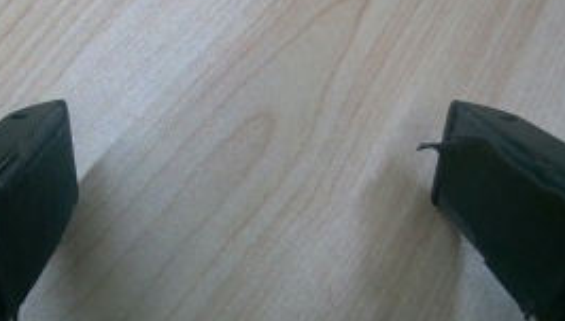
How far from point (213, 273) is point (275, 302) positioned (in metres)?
0.01

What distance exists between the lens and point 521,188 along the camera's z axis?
7.0cm

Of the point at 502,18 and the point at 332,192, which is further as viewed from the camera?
the point at 502,18

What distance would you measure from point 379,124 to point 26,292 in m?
0.08

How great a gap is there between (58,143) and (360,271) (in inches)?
2.56

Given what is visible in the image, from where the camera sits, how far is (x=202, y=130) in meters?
0.11

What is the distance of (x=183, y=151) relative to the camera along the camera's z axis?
104 millimetres

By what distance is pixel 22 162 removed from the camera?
6.5 centimetres

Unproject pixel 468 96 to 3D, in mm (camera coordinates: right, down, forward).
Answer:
(45, -16, 119)

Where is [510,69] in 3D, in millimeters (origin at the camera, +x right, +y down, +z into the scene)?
(57, -23, 123)

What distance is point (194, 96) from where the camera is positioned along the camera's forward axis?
0.359 feet

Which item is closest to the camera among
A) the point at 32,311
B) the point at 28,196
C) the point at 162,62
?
the point at 28,196

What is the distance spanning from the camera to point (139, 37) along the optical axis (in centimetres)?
11.4

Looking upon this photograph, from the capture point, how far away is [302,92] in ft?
0.37

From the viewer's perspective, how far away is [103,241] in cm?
9.4

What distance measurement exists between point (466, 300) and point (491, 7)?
0.08 metres

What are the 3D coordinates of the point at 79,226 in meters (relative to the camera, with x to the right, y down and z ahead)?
(-0.044, 0.014, 0.095)

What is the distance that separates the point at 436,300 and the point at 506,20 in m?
0.08

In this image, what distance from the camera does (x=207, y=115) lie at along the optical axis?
0.354ft

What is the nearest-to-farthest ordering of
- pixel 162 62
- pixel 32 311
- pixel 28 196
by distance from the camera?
pixel 28 196
pixel 32 311
pixel 162 62

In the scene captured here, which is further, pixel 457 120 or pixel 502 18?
pixel 502 18

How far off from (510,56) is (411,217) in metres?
0.05

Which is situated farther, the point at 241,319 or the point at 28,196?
the point at 241,319
